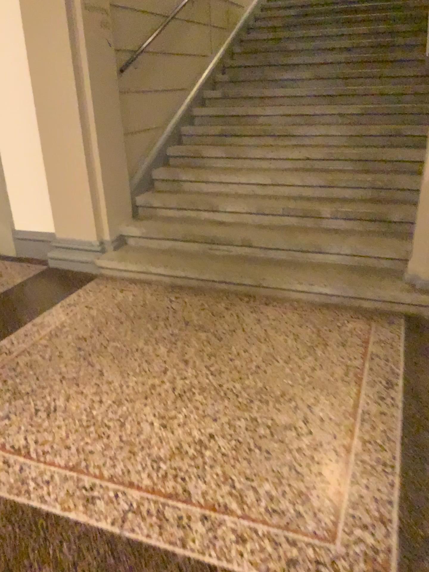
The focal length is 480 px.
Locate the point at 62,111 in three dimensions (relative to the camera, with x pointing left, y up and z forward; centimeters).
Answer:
(106, 118, 335)

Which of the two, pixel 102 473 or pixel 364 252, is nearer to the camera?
pixel 102 473

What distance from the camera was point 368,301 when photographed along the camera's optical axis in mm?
2945

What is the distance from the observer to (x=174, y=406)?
217 cm

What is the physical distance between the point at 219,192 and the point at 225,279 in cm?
103

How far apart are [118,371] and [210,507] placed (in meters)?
0.99

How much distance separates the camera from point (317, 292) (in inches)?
120

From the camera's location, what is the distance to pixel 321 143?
4152 millimetres

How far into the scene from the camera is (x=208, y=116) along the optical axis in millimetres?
4844

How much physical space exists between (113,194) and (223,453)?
2.39 m

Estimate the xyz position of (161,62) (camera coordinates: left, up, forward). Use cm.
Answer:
(46, 191, 420)

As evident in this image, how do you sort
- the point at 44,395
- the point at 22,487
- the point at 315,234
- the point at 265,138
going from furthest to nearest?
the point at 265,138, the point at 315,234, the point at 44,395, the point at 22,487

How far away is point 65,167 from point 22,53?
84 centimetres

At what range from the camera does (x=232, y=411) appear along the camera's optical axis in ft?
6.99

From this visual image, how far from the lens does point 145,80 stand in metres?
3.98

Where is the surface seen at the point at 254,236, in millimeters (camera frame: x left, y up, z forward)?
(-308, 321, 3566)

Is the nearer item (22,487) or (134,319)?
(22,487)

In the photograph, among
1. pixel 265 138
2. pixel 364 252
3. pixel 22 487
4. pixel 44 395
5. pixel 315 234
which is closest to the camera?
pixel 22 487

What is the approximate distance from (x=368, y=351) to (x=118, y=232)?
7.01 feet

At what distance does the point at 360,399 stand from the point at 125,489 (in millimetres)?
1097

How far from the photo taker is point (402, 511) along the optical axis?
1602 millimetres

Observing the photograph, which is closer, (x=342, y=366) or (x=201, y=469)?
(x=201, y=469)

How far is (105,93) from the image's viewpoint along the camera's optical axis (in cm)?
346
